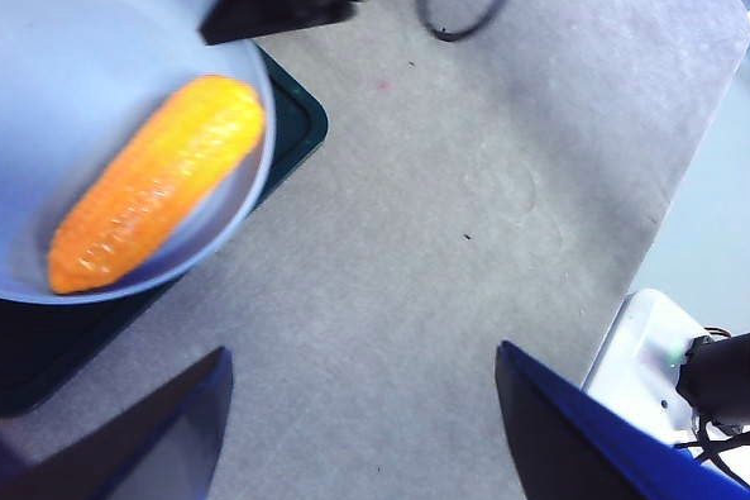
You point straight at the ridged orange-yellow corn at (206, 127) after moving 8 centimeters to the left and 1 centimeter up.
Along the gripper's pointing direction, the ridged orange-yellow corn lies ahead of the fingertips by 19 centimeters.
The planar move that aligns the end effector with the plate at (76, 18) is 15 centimeters to the left and 7 centimeters up.
Moving straight along its axis, the tool tip reaches the level of the plate after 22 centimeters.
